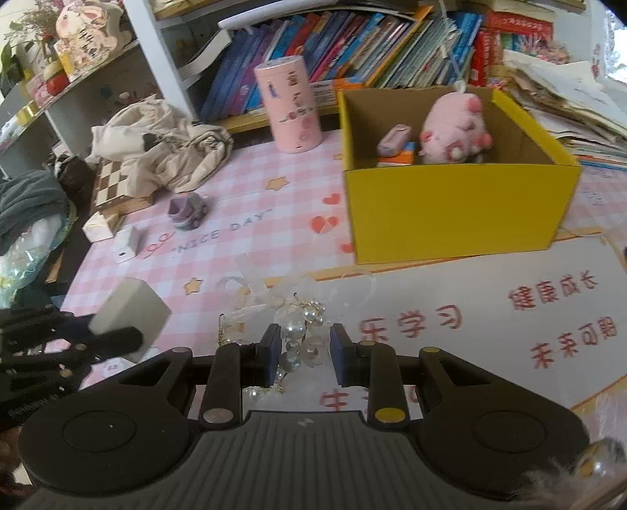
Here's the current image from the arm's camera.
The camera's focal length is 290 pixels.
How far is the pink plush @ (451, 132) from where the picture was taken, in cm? 29.3
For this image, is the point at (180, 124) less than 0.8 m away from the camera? yes
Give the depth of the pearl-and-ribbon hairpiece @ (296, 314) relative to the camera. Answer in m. 0.145
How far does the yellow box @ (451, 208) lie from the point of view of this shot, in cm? 23.7
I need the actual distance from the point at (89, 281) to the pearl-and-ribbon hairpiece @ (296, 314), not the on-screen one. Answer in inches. 17.9
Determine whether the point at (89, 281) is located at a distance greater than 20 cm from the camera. yes
